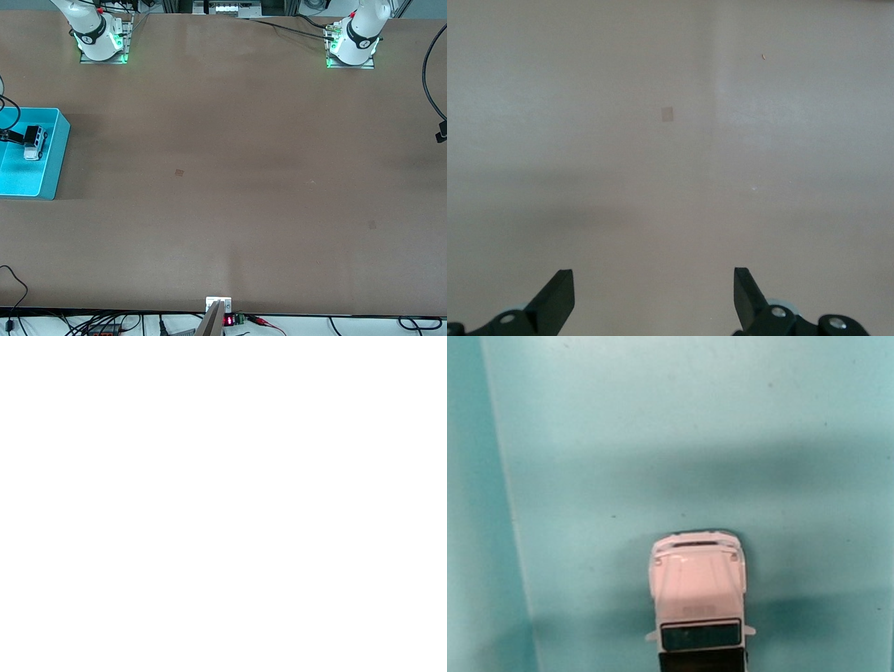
Prompt: Is the jeep at (x=696, y=591) out past 10 centimetres from the camera?
1: Yes 2: No
Response: 1

Prompt: How far does point (x=643, y=346) lie from the point of view of this shot?
1: 37.4 centimetres 2: 26.2 centimetres
Response: 2

Prompt: Tell me the distance between the camera and point (x=573, y=380).
1: 7.2 centimetres 2: 26.8 centimetres 3: 13.9 centimetres
Response: 2

Prompt: Which of point (x=449, y=454) and point (x=585, y=549) is at the front, depth-wise?
1: point (x=449, y=454) 2: point (x=585, y=549)
Response: 1

